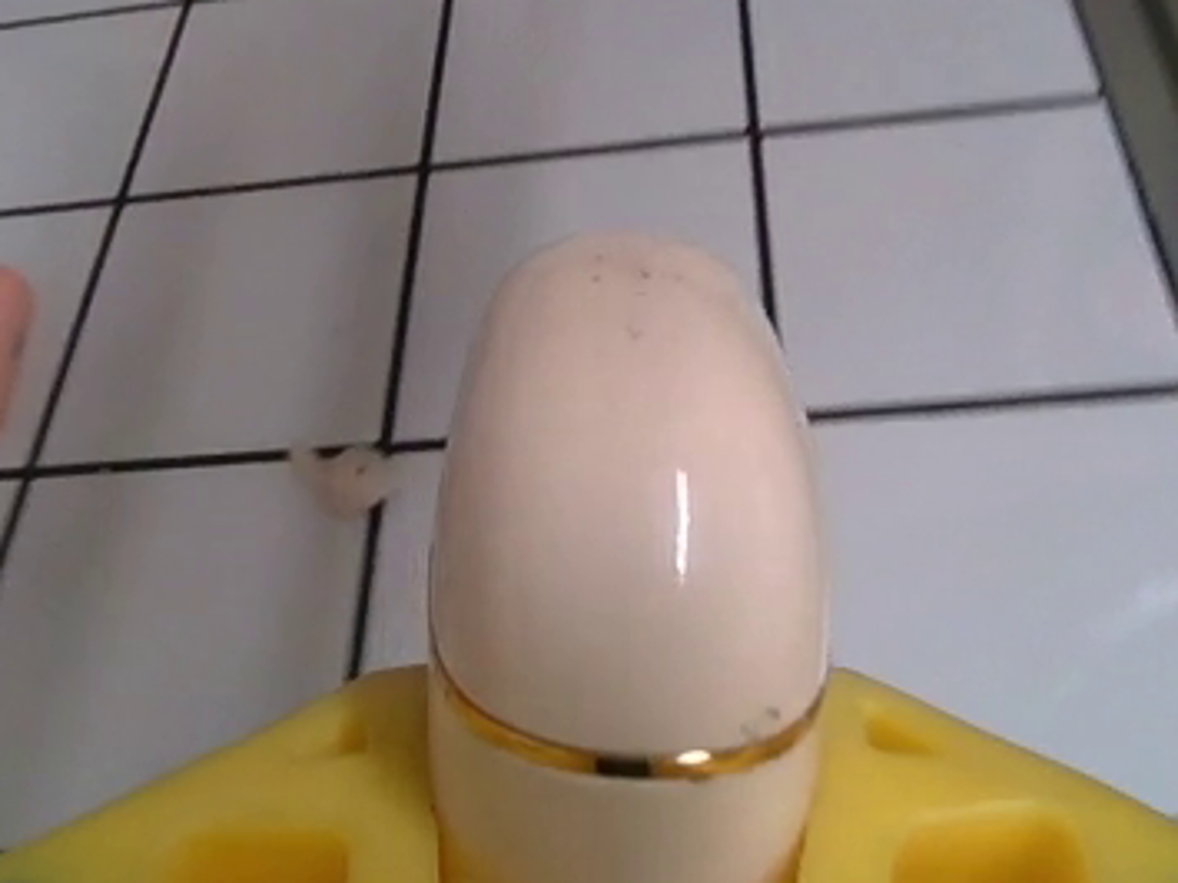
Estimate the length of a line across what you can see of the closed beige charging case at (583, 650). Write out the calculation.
Actual size ≈ 2.0 cm
Edge pixels: (433, 650), (824, 650)
Size in the image = 824 - 433 = 391 px
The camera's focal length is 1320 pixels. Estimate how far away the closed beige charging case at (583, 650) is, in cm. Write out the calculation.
Depth = focal length × actual size / size in the image = 1320 × 2.0 / 391 = 6.8 cm
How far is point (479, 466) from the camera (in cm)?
7.0
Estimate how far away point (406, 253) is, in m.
0.38
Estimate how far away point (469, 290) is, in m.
0.37
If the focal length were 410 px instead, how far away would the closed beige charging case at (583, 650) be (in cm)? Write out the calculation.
Depth = focal length × actual size / size in the image = 410 × 2.0 / 391 = 2.1 cm
